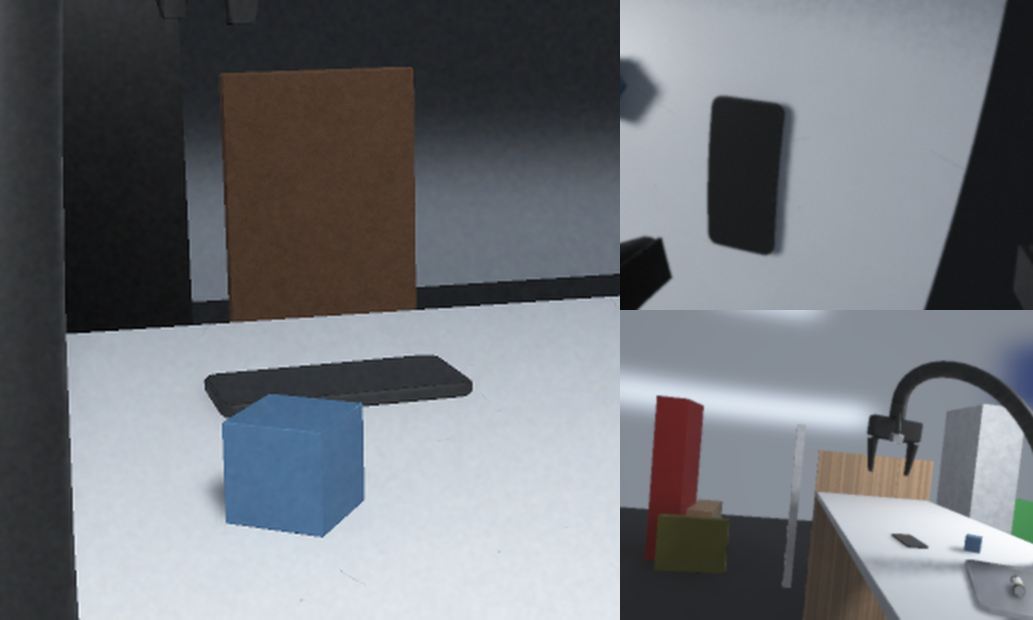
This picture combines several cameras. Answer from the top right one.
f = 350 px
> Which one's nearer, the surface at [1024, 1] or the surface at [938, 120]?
the surface at [938, 120]
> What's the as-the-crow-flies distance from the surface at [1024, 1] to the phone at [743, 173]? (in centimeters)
115.2 centimeters
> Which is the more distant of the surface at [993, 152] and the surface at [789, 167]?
the surface at [993, 152]
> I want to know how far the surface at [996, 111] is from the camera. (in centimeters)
110.1 centimeters
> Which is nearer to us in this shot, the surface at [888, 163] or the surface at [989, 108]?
the surface at [888, 163]
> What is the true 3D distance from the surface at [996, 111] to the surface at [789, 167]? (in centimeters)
101.0 centimeters
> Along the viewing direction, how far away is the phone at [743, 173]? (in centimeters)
30.9 centimeters
